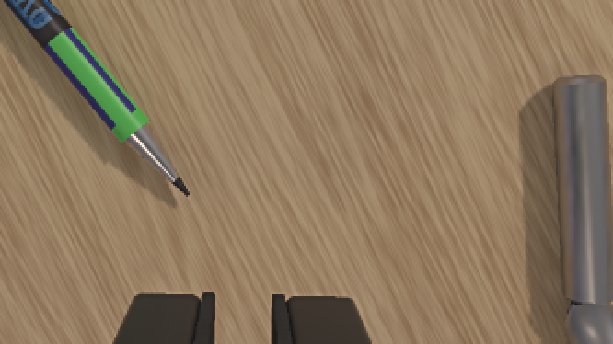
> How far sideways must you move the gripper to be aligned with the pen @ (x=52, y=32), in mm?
left 49 millimetres
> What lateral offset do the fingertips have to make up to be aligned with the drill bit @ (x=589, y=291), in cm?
right 8.7 centimetres
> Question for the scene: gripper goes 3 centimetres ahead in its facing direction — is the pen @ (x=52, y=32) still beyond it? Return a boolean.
true
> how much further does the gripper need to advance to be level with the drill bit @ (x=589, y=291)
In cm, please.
approximately 3.9 centimetres
